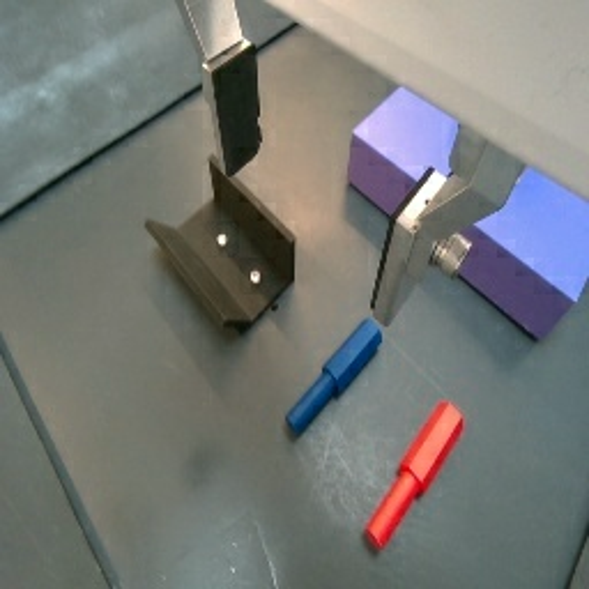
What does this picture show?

A two-jawed gripper is over a dark grey surface holding a blue peg, a red peg, a black angled bracket with two screws, and a purple block.

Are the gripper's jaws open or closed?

Open

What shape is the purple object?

It is a long rectangular block.

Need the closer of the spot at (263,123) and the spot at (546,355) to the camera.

The spot at (546,355) is closer to the camera.

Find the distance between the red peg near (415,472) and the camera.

The depth is 0.262m.

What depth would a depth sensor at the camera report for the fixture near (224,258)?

Looks like 0.362m.

